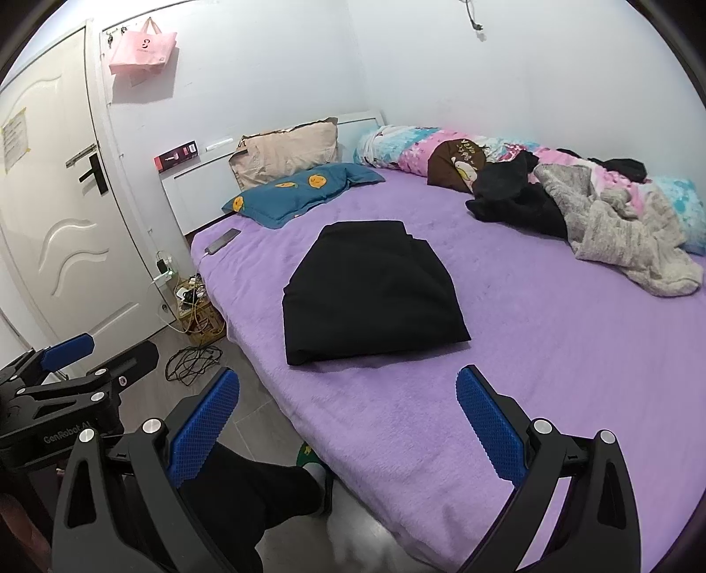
Input: Is pixel (491, 345) more than 0.6 meters from where the picture was taken?
A) Yes
B) No
Output: B)
Input: Calculate the distance from pixel (246, 161) to pixel (464, 342).
A) 1.28 meters
B) 0.78 meters
Output: A)
Input: Checking: how far is pixel (464, 342) from my camera right now?
A) 0.66 meters
B) 0.41 meters
Output: B)
Input: camera to pixel (369, 94) distance pls
A) 1.03 meters
B) 1.55 meters
Output: B)
